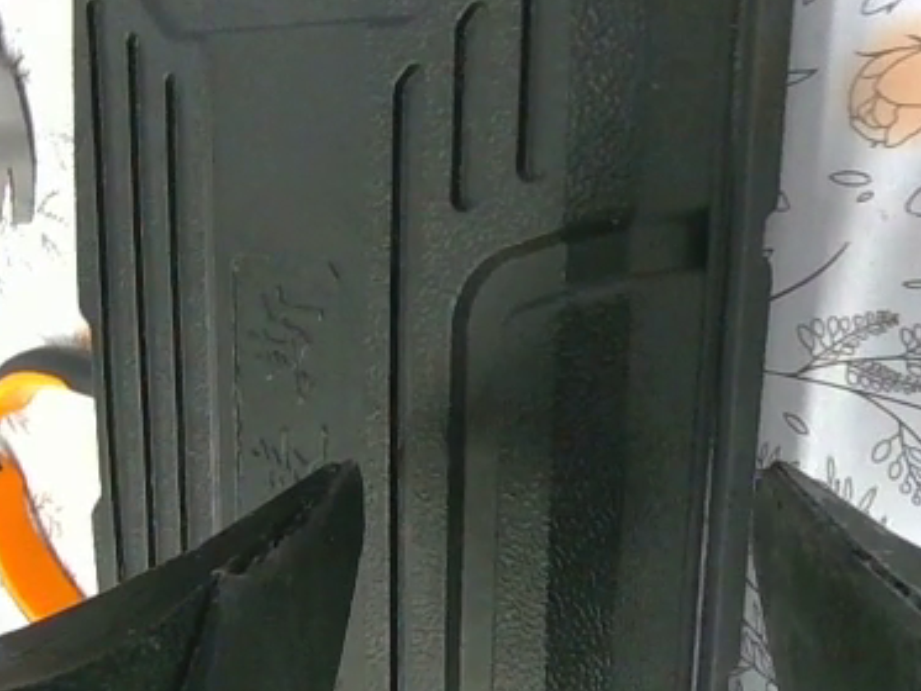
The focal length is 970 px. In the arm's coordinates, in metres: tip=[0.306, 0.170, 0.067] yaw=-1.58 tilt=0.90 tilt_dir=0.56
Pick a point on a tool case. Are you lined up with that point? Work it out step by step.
Tool case: pixel (433, 28)
Going straight down, the gripper lands at: (555, 482)
Offset right in the image: about -0.019 m
Offset up in the image: about 0.069 m
Image right, in the arm's axes = (cos(yaw), sin(yaw)) = (cos(-1.58), sin(-1.58)) = (-0.009, -1.000)
Image up, in the arm's axes = (-sin(yaw), cos(yaw)) = (1.000, -0.009)
Move = offset right * image right + offset up * image up = -0.019 * (-0.009, -1.000) + 0.069 * (1.000, -0.009) = (0.069, 0.018) m
Goal = tip + move = (0.306, 0.170) + (0.069, 0.018) = (0.375, 0.188) m
Distance to move = sqrt(0.069^2 + 0.018^2) = 0.071 m
Lined up (within 0.02 m)? 0.071 >= 0.02, so no
